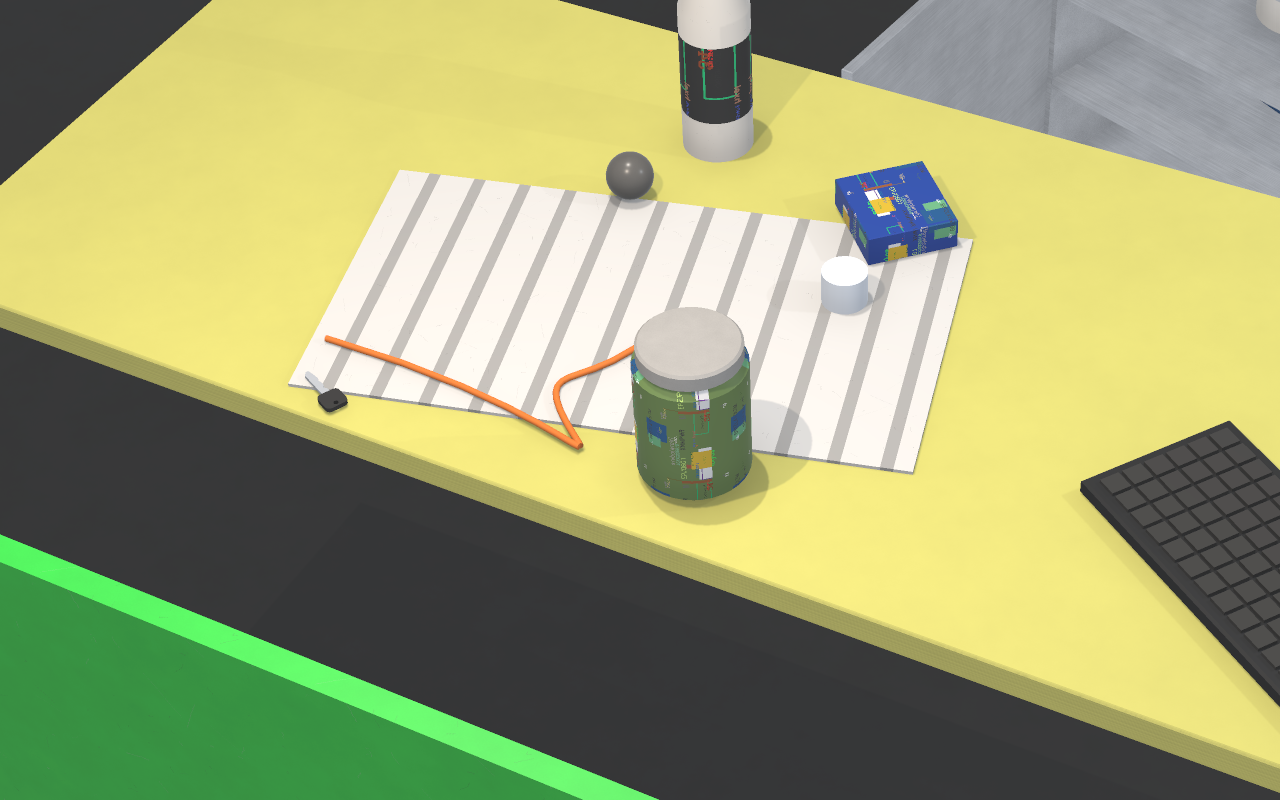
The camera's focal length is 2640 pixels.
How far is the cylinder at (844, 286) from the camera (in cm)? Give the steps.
Real size ≈ 4.5 cm
Edge pixels: (844, 256), (844, 313)
Size in the image = 313 - 256 = 57 px
Depth = focal length × real size / size in the image = 2640 × 4.5 / 57 = 208.4 cm
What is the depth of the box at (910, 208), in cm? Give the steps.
Real size ≈ 8.2 cm
Edge pixels: (846, 223), (946, 201)
Size in the image = √((946 - 846)² + (223 - 201)²) = 102 px
Depth = focal length × real size / size in the image = 2640 × 8.2 / 102 = 212.2 cm
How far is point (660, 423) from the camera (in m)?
1.872
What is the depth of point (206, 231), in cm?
218.8
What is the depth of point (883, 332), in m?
2.049
